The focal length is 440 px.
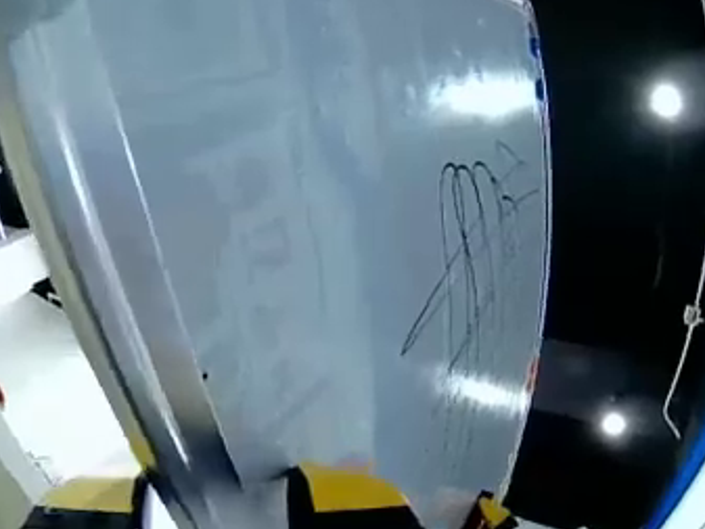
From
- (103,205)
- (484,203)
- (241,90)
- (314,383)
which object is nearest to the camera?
(103,205)

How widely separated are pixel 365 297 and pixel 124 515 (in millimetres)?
89

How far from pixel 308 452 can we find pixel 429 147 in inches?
4.52

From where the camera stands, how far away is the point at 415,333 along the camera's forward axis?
17.1cm

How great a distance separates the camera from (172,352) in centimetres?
7.6

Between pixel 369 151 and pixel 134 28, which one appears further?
pixel 369 151

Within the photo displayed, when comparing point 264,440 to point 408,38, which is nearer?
point 264,440

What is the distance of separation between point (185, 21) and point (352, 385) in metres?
0.110

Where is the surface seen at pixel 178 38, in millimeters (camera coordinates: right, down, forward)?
(-29, -42, 69)

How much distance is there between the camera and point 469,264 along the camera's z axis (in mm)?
220

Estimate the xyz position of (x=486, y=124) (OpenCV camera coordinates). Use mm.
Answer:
(77, -74, 229)

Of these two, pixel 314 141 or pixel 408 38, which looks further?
pixel 408 38

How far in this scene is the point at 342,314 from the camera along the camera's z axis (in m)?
0.124

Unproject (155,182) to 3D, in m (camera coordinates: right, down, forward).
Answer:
(-0.033, -0.014, 0.069)

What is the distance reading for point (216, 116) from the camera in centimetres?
7.9

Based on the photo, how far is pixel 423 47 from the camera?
0.512 ft

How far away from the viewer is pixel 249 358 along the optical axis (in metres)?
0.094

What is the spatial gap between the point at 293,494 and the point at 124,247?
7.7 cm

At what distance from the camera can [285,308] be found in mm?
103

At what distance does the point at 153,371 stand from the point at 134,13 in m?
0.064

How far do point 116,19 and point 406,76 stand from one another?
4.26 inches

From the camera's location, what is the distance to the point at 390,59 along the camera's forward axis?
0.442 feet

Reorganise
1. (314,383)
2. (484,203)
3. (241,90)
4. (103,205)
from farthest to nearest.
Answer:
(484,203), (314,383), (241,90), (103,205)
